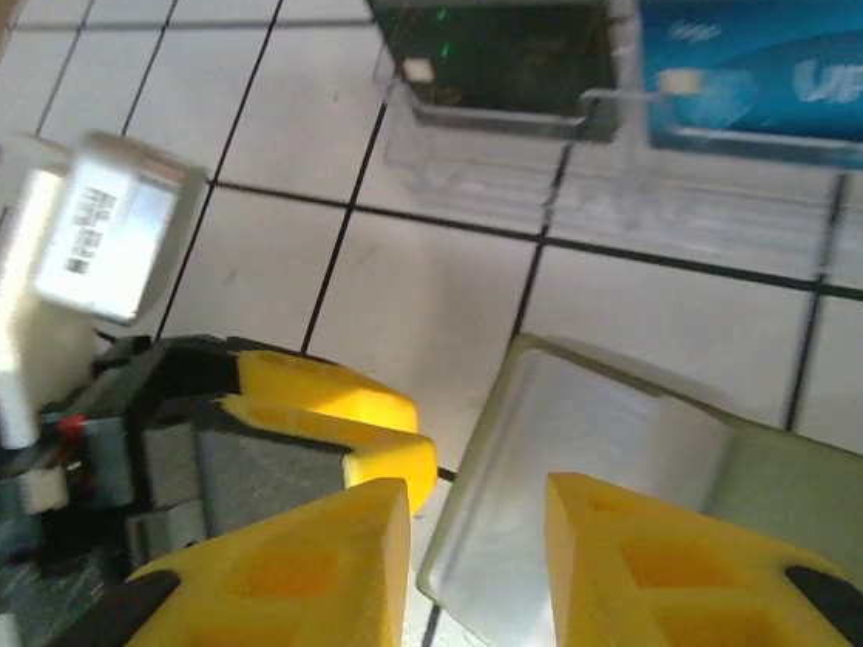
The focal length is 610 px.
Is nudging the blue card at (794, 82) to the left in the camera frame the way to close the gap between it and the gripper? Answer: yes
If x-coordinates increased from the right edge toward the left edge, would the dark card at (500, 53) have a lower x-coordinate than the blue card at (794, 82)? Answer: no
